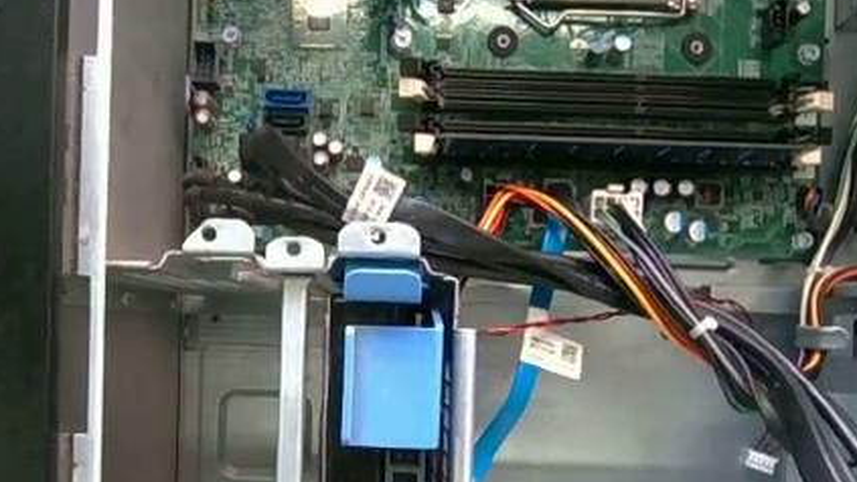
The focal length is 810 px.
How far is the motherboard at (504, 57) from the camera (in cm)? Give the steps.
True size ≈ 24.0 cm
Opposite edges: (193, 57), (823, 57)
Size in pixels = 823 − 193 = 630 px
Depth = focal length × true size ÷ size in pixels = 810 × 24.0 ÷ 630 = 30.9 cm
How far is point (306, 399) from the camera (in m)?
0.17
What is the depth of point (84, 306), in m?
0.16
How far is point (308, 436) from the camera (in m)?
0.18
